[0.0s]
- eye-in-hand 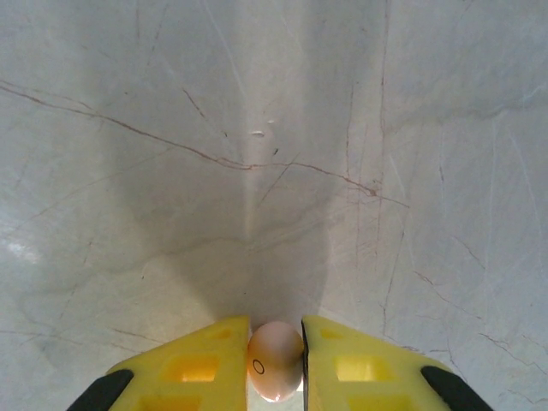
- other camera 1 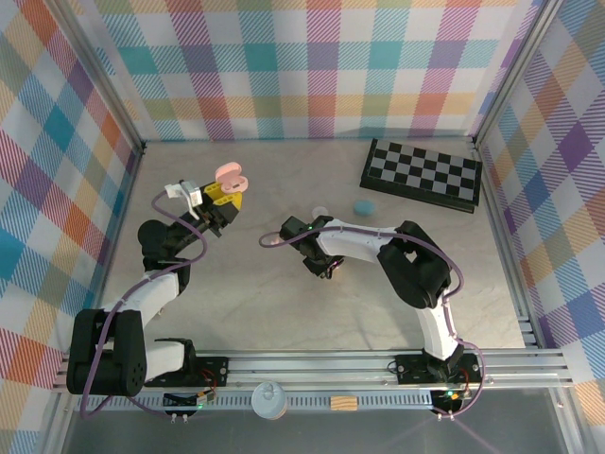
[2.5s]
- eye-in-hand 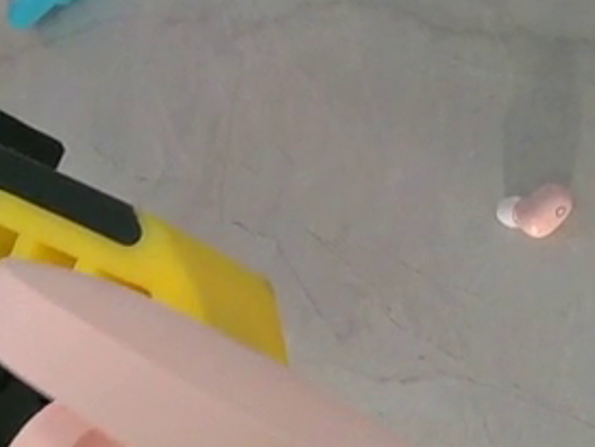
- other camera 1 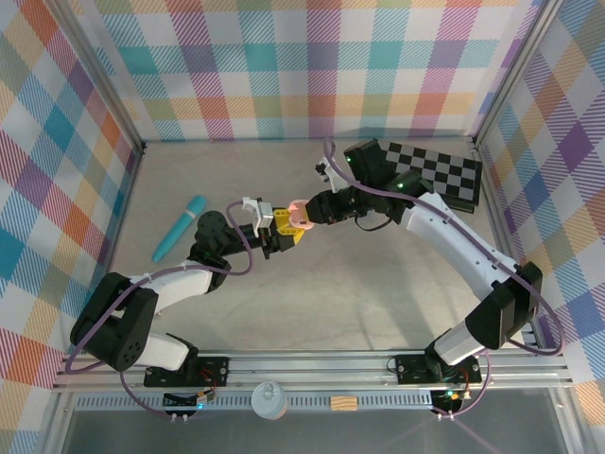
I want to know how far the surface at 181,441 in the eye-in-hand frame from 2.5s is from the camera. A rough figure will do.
73 mm
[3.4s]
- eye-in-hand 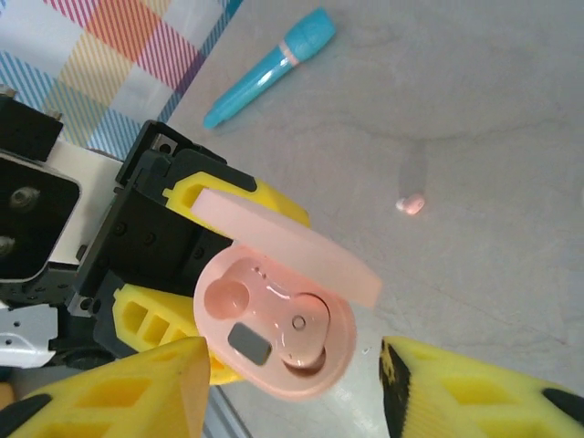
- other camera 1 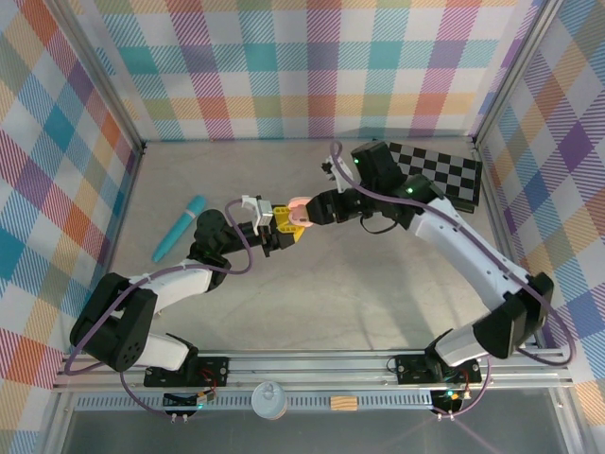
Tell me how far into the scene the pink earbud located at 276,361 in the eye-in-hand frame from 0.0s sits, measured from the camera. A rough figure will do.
88 mm
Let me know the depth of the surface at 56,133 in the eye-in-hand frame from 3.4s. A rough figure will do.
129 mm
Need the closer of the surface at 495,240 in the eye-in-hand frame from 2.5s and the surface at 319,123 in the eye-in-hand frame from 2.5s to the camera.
the surface at 495,240 in the eye-in-hand frame from 2.5s
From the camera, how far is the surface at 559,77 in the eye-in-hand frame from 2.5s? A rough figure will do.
365 mm
